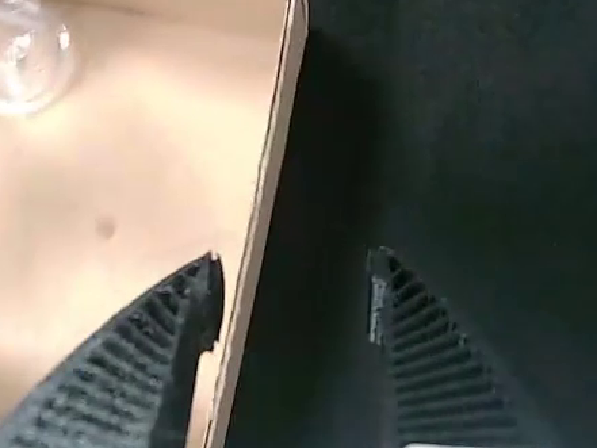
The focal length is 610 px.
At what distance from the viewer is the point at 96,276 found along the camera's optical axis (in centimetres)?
19.7

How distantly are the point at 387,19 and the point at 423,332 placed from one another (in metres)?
0.115

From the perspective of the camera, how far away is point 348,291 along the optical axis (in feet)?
0.629

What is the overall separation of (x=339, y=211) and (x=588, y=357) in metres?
0.084

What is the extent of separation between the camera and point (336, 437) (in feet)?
0.631

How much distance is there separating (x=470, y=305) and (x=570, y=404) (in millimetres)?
40

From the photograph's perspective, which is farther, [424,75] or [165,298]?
[424,75]

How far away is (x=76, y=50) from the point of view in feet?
0.645

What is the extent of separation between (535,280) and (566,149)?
1.57 inches

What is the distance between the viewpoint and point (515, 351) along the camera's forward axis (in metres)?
0.188

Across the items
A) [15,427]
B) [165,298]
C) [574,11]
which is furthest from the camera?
[574,11]

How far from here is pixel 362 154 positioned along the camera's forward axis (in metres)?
0.191

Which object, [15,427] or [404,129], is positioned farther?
[404,129]

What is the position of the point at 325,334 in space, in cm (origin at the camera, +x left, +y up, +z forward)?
(-0.8, -3.4, 19.2)

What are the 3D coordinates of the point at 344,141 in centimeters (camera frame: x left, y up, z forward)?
(-1.4, 2.6, 19.1)

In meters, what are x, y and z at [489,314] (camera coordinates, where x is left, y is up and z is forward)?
(-0.057, -0.027, 0.188)

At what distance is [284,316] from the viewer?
0.635 ft

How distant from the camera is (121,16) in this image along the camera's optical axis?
0.195m

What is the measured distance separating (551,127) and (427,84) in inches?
1.51

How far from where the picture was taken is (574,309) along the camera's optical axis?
0.610 ft

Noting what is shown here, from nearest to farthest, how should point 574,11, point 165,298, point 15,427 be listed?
point 15,427, point 165,298, point 574,11

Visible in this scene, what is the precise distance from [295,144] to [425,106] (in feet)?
0.136
